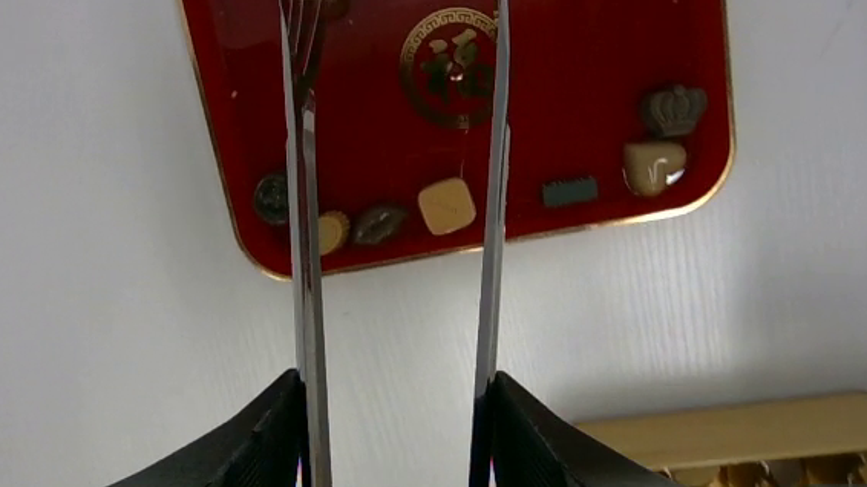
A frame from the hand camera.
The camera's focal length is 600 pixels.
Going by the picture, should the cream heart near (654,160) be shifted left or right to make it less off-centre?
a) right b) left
b)
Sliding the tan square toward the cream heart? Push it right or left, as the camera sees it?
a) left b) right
b)
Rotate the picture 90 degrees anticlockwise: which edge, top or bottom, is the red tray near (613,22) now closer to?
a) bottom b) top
b)
